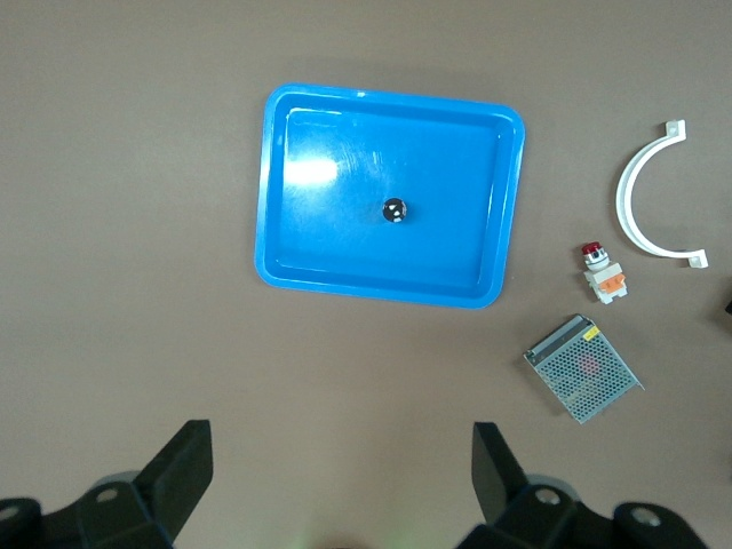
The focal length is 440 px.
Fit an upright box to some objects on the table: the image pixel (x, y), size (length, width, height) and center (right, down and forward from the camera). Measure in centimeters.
- white toy figure: [606, 278]; [8.3, 4.3, 2.9]; [31.7, -0.3, 59.5] cm
- metal power supply: [577, 361]; [12.3, 9.9, 3.8]; [29.5, 12.9, 61.0] cm
- blue plastic tray: [367, 193]; [32.9, 26.1, 3.9]; [2.6, -9.9, 58.4] cm

